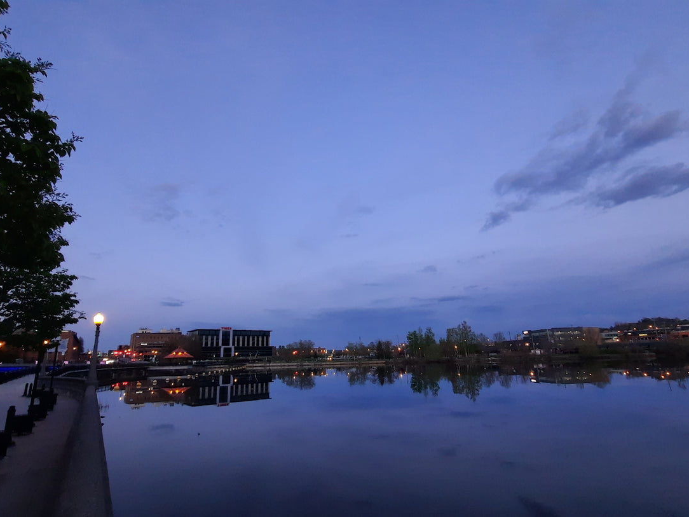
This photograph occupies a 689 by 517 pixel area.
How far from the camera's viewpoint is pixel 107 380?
58553 millimetres

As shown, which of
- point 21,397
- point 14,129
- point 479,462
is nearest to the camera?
point 14,129

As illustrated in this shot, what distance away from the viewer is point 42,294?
44.1 ft

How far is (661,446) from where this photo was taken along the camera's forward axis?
18.2m

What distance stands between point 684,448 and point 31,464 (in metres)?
23.5

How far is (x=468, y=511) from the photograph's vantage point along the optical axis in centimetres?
1114

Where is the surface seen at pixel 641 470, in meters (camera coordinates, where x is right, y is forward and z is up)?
(10.32, 14.68, -7.36)

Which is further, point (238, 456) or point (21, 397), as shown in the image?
point (21, 397)

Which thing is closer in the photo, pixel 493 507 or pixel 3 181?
pixel 3 181

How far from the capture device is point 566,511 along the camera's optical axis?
11163 mm

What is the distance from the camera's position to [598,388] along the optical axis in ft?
144

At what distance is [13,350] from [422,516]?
16567 millimetres

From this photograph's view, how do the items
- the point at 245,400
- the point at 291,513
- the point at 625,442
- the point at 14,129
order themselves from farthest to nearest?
the point at 245,400
the point at 625,442
the point at 291,513
the point at 14,129

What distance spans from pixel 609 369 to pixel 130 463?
3321 inches

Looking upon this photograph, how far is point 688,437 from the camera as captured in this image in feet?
65.3

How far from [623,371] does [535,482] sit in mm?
70684

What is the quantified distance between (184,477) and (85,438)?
6.07m

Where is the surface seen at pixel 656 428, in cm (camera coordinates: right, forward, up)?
(1639, 2219, -892)

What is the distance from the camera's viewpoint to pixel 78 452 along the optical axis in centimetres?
747

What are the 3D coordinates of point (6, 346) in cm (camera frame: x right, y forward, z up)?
(-1164, 1423, -302)

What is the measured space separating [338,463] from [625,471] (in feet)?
32.8

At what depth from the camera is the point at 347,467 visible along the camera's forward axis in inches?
596

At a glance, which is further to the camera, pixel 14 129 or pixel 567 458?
pixel 567 458
